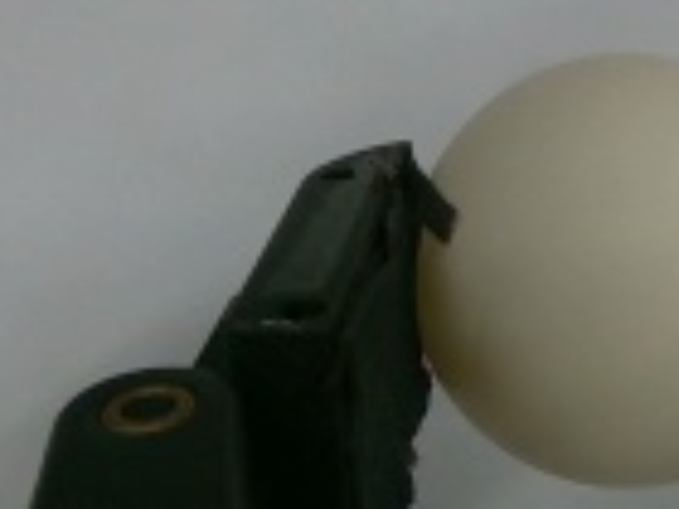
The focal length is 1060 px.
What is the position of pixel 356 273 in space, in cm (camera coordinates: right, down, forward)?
(0.2, 0.1, 7.3)

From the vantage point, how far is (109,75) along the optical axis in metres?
0.200

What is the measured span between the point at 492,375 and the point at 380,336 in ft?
0.037

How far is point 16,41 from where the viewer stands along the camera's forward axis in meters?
0.205

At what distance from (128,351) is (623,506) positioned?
84 millimetres

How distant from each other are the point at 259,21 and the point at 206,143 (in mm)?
26

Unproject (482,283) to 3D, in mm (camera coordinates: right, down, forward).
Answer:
(11, 2, 80)

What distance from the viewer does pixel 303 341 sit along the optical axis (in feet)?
0.218

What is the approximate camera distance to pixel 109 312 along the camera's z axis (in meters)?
0.185

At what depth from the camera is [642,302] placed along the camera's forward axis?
74 mm

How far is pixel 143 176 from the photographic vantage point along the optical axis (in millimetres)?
192

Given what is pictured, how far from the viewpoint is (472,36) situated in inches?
7.66

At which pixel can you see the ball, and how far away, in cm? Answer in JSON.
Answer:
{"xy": [628, 269], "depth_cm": 7.5}

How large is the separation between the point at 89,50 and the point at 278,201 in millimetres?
47

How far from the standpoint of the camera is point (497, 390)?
0.272 ft
